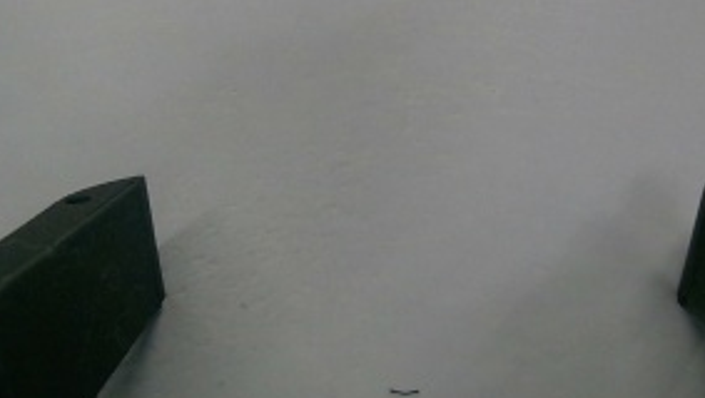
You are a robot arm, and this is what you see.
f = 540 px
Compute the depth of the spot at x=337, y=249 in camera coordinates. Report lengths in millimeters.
100 mm
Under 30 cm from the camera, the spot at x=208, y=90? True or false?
true
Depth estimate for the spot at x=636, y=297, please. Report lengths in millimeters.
94 mm
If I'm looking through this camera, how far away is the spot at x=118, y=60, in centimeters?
12 cm
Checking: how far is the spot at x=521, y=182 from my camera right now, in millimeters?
105 mm
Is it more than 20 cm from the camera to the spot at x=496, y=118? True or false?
false
